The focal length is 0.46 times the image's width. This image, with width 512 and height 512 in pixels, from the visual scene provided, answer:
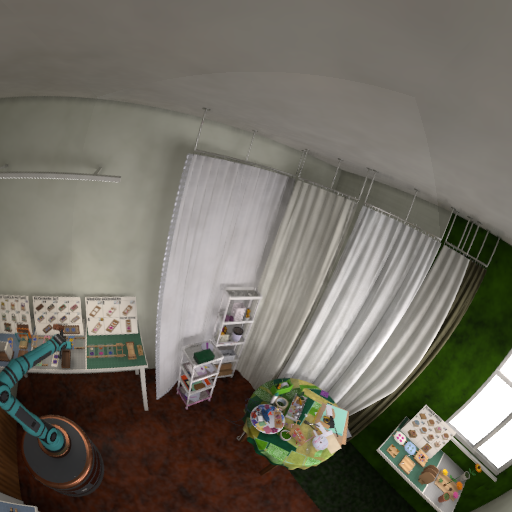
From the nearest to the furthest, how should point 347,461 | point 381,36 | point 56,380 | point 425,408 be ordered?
point 381,36, point 425,408, point 56,380, point 347,461

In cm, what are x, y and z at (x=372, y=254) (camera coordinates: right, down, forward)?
(79.9, -1.0, 147.5)

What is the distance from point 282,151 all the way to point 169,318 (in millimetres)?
1558

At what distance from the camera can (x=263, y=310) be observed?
84.01 inches

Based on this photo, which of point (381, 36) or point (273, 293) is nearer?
point (381, 36)

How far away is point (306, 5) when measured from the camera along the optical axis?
15.3 cm

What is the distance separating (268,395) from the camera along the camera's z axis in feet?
5.21

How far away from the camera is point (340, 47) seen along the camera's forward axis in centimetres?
22.5

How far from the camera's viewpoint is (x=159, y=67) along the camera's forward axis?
459 mm

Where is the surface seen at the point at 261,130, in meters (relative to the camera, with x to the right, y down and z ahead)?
(0.035, -0.798, 1.348)

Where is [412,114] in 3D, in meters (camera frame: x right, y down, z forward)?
(0.313, -0.283, 0.336)

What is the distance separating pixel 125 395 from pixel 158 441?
57.9cm

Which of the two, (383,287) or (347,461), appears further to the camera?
(347,461)

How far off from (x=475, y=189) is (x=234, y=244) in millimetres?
1666

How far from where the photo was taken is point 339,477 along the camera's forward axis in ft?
4.79

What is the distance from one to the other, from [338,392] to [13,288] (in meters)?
2.83

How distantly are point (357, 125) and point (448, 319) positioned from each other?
1.54 meters

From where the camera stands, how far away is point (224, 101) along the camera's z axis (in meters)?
0.78

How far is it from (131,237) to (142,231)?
9.3cm

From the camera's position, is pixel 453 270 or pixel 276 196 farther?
pixel 276 196

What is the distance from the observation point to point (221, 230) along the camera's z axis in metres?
1.64

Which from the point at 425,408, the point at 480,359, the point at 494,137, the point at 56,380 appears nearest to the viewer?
the point at 494,137

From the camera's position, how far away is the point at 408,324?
4.613 feet
